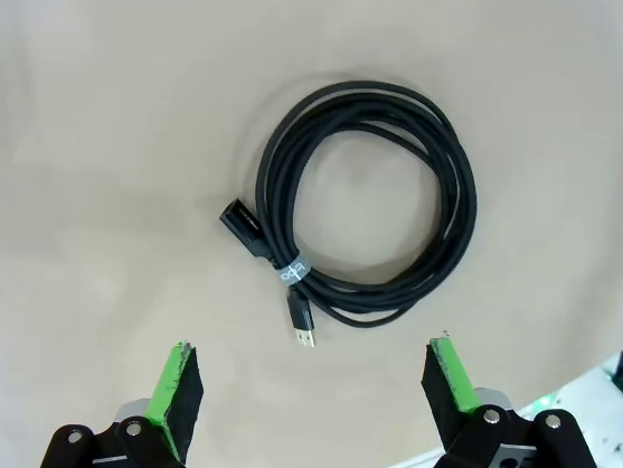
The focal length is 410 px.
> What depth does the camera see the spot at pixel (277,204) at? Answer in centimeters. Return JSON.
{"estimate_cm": 21.1}
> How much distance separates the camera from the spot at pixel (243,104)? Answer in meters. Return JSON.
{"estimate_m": 0.206}
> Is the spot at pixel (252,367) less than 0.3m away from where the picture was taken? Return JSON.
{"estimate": true}
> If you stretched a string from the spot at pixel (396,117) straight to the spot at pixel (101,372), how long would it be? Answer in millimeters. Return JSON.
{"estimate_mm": 242}
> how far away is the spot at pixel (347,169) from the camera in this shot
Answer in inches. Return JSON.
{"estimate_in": 9.1}
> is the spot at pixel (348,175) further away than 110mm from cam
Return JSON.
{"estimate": true}
